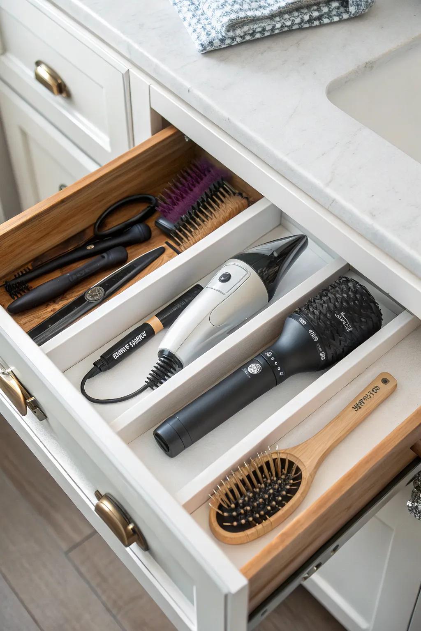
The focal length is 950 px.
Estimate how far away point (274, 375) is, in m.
0.964
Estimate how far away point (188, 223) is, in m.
1.147
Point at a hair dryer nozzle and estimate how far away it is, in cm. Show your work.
Pixel: (274, 259)
Edge pixels: (255, 271), (306, 236)
Apparent size = sqrt((306 - 255)^2 + (271 - 236)^2) = 62 px
Actual size: about 6.7 cm
Depth = focal length * actual size / apparent size = 950 * 6.7 / 62 = 102.7 cm
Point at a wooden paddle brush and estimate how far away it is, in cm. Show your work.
Pixel: (285, 474)
Edge pixels: (214, 534), (394, 378)
Apparent size = sqrt((394 - 214)^2 + (534 - 378)^2) = 238 px
Actual size: about 22.2 cm
Depth = focal length * actual size / apparent size = 950 * 22.2 / 238 = 88.6 cm
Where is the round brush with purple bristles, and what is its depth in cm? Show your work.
Pixel: (186, 192)
Edge pixels: (155, 224), (212, 164)
Apparent size = sqrt((212 - 155)^2 + (224 - 164)^2) = 83 px
Actual size: about 10.3 cm
Depth = focal length * actual size / apparent size = 950 * 10.3 / 83 = 117.9 cm
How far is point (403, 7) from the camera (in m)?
1.186
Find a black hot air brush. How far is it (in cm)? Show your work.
Pixel: (280, 360)
Edge pixels: (159, 445), (371, 295)
Apparent size = sqrt((371 - 159)^2 + (445 - 295)^2) = 260 px
Actual size: about 26.4 cm
Depth = focal length * actual size / apparent size = 950 * 26.4 / 260 = 96.5 cm
